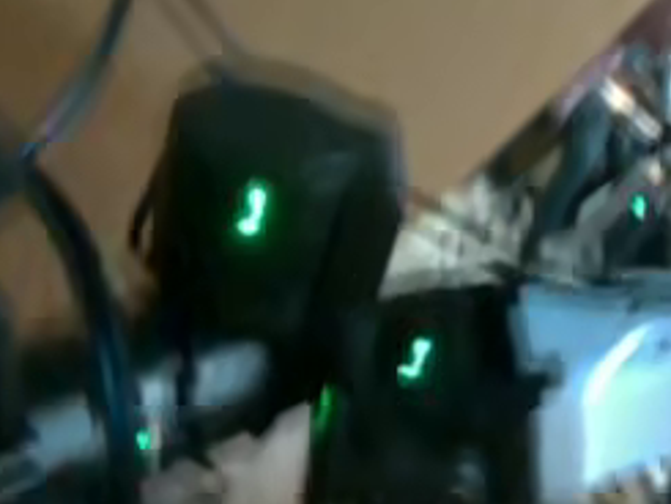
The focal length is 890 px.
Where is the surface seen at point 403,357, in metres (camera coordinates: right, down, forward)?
(0.023, 0.034, 0.288)

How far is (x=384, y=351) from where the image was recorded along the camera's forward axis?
11.29 inches

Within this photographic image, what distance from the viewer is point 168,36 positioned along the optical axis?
0.81 meters

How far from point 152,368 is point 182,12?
0.60 meters

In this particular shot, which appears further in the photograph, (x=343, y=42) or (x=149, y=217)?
(x=343, y=42)

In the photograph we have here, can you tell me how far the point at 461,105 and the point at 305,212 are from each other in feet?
2.00

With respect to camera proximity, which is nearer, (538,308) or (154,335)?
(154,335)

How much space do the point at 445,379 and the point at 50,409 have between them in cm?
11.8

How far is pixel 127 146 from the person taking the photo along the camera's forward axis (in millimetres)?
769

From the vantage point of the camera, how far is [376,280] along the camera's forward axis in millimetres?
265

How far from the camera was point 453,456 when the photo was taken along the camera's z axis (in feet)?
0.92

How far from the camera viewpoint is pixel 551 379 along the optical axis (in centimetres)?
28.0

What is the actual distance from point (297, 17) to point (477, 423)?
58.1 cm

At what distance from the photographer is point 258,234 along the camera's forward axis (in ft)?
0.79

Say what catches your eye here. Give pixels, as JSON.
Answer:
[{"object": "black cord", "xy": [102, 445]}]

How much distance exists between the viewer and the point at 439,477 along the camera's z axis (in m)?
0.28

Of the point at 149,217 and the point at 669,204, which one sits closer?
the point at 149,217

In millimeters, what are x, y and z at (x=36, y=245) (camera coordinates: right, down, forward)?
(-199, -6, 617)
